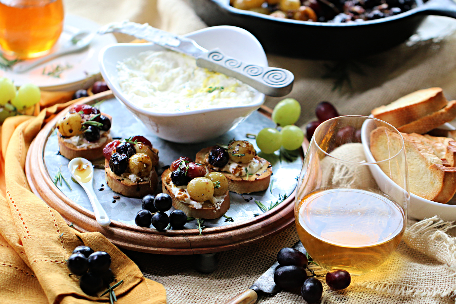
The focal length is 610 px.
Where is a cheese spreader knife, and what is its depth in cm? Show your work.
Position in the image: (211, 58)
Edge pixels: (110, 23), (291, 87)
Size in pixels = √((291 − 110)² + (87 − 23)²) = 192 px
Real size ≈ 19.5 cm
Depth = focal length × real size ÷ size in pixels = 610 × 19.5 ÷ 192 = 62.0 cm
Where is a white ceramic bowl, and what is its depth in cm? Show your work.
Position in the image: (190, 118)
Edge pixels: (116, 96), (267, 65)
Size in pixels = √((267 − 116)² + (96 − 65)²) = 154 px
Real size ≈ 15.3 cm
Depth = focal length × real size ÷ size in pixels = 610 × 15.3 ÷ 154 = 60.6 cm
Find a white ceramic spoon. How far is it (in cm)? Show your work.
Position in the image: (87, 183)
Edge pixels: (75, 158), (106, 225)
Size in pixels = √((106 − 75)² + (225 − 158)²) = 74 px
Real size ≈ 6.9 cm
Depth = focal length × real size ÷ size in pixels = 610 × 6.9 ÷ 74 = 56.9 cm
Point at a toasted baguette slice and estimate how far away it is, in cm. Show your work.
Position in the image: (241, 181)
Edge pixels: (195, 159), (268, 184)
Size in pixels = √((268 − 195)² + (184 − 159)²) = 77 px
Real size ≈ 7.2 cm
Depth = focal length × real size ÷ size in pixels = 610 × 7.2 ÷ 77 = 57.0 cm
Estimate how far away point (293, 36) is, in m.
0.689
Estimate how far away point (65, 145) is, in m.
0.592
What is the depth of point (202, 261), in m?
0.531
